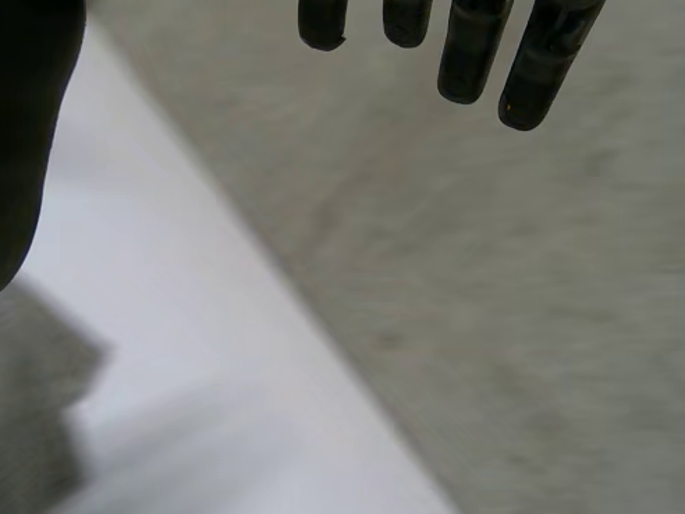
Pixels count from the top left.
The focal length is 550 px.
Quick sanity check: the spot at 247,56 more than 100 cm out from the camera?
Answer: no
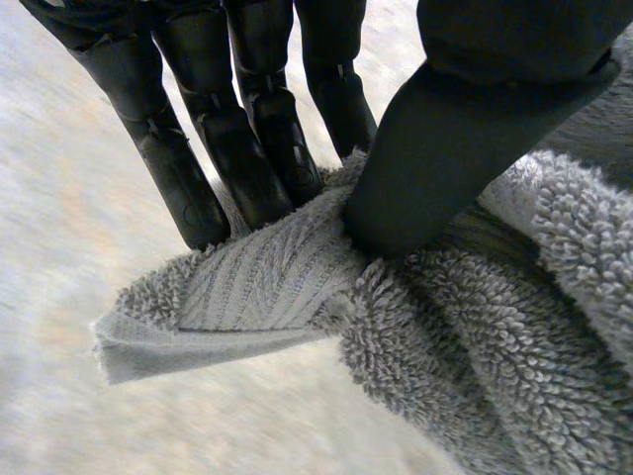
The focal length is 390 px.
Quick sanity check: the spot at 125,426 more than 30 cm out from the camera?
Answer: yes
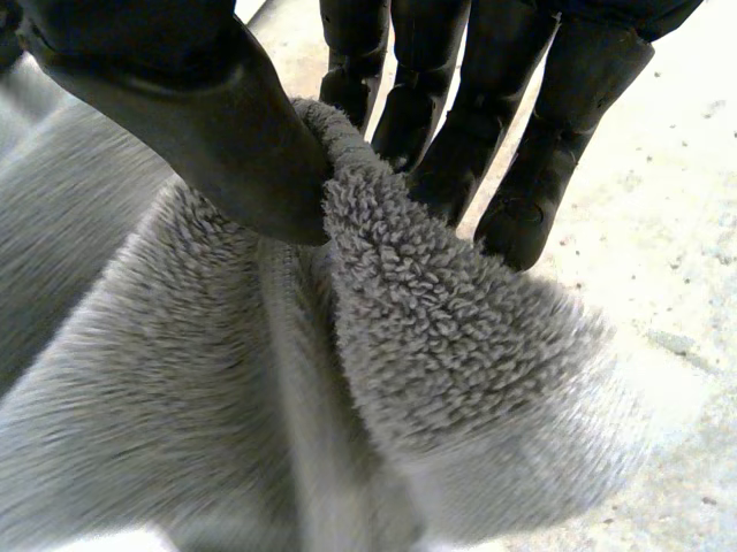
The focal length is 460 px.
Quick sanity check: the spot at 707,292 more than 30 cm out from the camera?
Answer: yes
